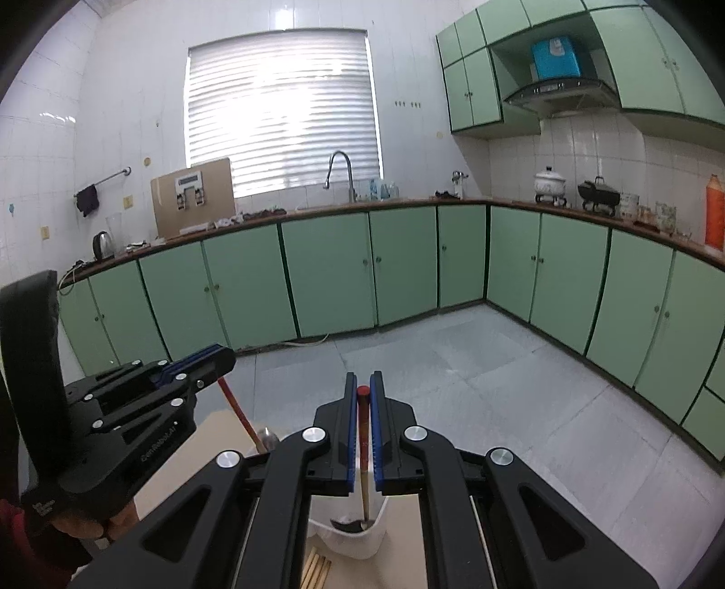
Q: How far does the camera sit from the surface at (430,225) in metres? Answer in a sentence.
A: The surface at (430,225) sits about 1.62 m away.
Q: What is the range offset of the surface at (494,145) behind the beige table at (181,467) in metres? Tell me briefly.
A: Roughly 1.68 m.
Q: If I'm looking through this camera, how far away is the dark spoon at (347,526) in metres? Tell me briefly.
A: Roughly 0.18 m from the viewpoint.
Q: Looking at this photo, is the surface at (587,388) or the surface at (350,306) farther from where the picture was taken? Answer in a sentence.
A: The surface at (350,306) is the more distant one.
